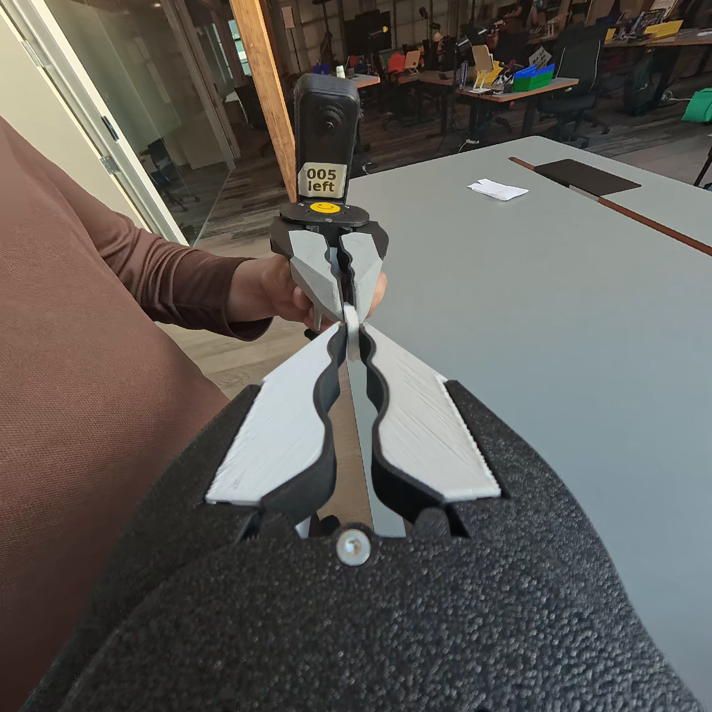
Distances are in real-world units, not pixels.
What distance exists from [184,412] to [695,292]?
657 millimetres

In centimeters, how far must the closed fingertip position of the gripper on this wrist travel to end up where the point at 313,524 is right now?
34.4

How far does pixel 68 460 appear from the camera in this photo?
0.177m

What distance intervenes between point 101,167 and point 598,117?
19.069ft

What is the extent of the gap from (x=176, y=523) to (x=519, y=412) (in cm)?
35.7

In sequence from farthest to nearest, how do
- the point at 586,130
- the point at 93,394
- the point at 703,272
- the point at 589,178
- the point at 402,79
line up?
the point at 402,79, the point at 586,130, the point at 589,178, the point at 703,272, the point at 93,394

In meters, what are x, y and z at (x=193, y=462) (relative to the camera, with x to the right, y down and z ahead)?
(-0.038, 0.025, 0.071)

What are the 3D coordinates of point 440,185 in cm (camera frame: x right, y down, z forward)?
(23.9, -48.1, 84.6)

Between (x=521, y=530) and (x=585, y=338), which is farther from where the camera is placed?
(x=585, y=338)

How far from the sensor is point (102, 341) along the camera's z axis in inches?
8.65

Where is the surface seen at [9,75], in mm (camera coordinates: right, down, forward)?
(-2270, -1840, 1957)

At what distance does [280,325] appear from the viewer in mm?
2104

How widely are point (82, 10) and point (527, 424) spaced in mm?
4234

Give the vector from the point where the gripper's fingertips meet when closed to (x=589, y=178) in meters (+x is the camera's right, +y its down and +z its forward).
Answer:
(0.563, -0.414, 0.568)

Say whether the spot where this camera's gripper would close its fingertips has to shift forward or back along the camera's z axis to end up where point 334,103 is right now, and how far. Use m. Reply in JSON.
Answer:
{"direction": "forward", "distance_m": 0.052}

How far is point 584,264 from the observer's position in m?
0.497

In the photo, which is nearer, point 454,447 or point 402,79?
point 454,447

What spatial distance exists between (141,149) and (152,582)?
3.959 meters

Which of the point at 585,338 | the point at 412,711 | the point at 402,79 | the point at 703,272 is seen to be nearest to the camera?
the point at 412,711

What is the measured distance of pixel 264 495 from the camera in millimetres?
64

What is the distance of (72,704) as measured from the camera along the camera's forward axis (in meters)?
0.037

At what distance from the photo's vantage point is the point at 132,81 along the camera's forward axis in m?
2.912

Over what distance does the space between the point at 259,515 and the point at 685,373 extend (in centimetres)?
47.7

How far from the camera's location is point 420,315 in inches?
18.90

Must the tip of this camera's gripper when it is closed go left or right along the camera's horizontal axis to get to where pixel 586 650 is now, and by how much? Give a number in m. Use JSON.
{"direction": "right", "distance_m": 0.032}

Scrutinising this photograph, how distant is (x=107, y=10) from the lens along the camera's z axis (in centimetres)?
274.9

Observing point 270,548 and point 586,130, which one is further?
point 586,130
